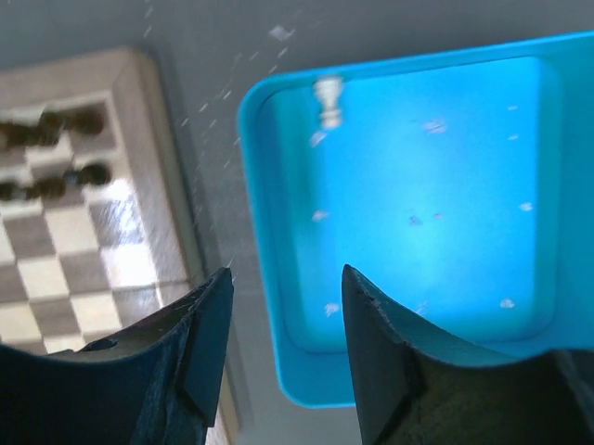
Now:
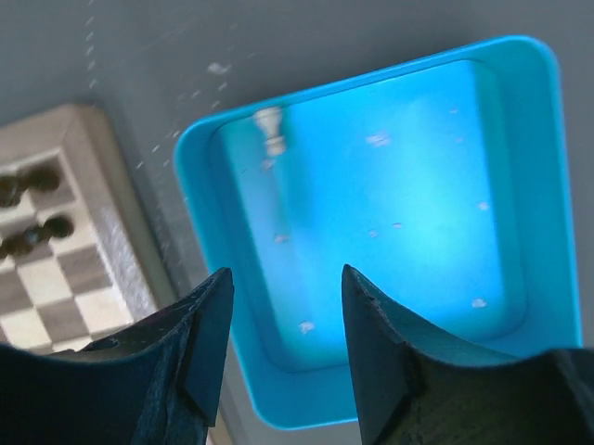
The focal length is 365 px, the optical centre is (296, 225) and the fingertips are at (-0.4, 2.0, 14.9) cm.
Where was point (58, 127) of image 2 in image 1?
[109, 70]
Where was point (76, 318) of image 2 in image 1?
[99, 271]
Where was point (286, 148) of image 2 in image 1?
[341, 122]
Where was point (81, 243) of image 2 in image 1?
[115, 194]
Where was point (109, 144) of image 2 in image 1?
[157, 95]
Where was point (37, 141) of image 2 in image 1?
[86, 82]
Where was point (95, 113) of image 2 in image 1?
[147, 62]
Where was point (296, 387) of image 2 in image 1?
[315, 368]
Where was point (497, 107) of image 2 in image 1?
[557, 108]
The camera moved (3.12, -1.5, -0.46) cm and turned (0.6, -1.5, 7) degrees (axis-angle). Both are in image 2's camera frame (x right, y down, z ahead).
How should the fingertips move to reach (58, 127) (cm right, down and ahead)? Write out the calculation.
Match in image 1: (109, 70)
Lens distortion: small
Corrected for the turn = (109, 70) rotated by (-0.6, 1.5, -7) degrees = (105, 99)
Disparity in x = 105 - 58 = 47 px
Pixels from centre = 105 - 296 = -191 px
Depth = (focal length × move right - pixels from centre × move ahead) / disparity = (365 × 3.12 - (-191) × (-0.46)) / 47 = (1138.8 - 87.86) / 47 = 1050.94 / 47 = 22.4 cm
Right of the camera ≈ -14.9 cm
Down from the camera ≈ -6.1 cm
From the fingertips = (right, down, depth) - fingertips = (-14.9, -6.1, 22.4) - (-0.4, 2.0, 14.9) = (-14.5, -8.1, 7.5) cm
If I closed now, would that point be between the fingertips? no
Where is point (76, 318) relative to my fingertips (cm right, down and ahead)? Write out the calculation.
Match in image 1: (99, 271)
Lens distortion: small
Corrected for the turn = (99, 271) rotated by (-0.6, 1.5, -7) degrees = (118, 297)
Disparity in x = 118 - 76 = 42 px
Pixels from centre = 118 - 296 = -178 px
Depth = (focal length × move right - pixels from centre × move ahead) / disparity = (365 × 3.12 - (-178) × (-0.46)) / 42 = (1138.8 - 81.88) / 42 = 1056.92 / 42 = 25.2 cm
Right of the camera ≈ -15.4 cm
Down from the camera ≈ 6.5 cm
From the fingertips = (right, down, depth) - fingertips = (-15.4, 6.5, 25.2) - (-0.4, 2.0, 14.9) = (-15.0, 4.5, 10.3) cm
If I closed now, would that point be between the fingertips? no
